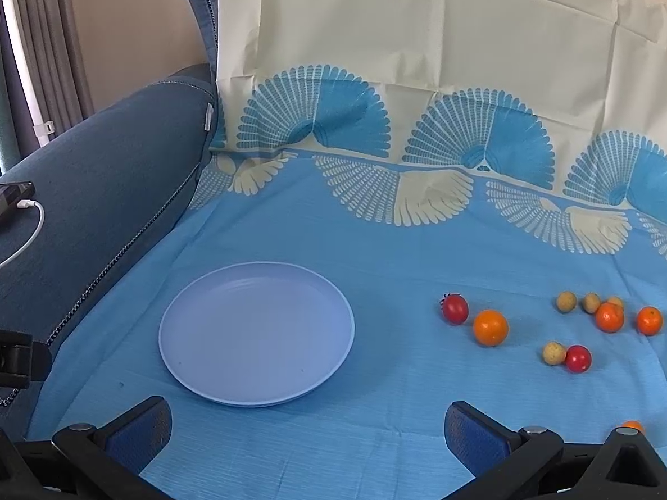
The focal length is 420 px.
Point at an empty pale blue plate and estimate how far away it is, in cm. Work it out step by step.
Pixel: (257, 333)
Opposite edges: (158, 334), (354, 334)
Apparent size = 354 - 158 = 196 px
Real size ≈ 19.2 cm
Depth = focal length · real size / apparent size = 420 · 19.2 / 196 = 41.1 cm
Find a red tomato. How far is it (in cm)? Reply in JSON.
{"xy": [455, 308], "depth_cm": 42.8}
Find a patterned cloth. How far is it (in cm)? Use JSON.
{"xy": [426, 197], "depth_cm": 60.1}
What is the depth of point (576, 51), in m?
0.502
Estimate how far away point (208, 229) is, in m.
0.558
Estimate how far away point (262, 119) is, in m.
0.645
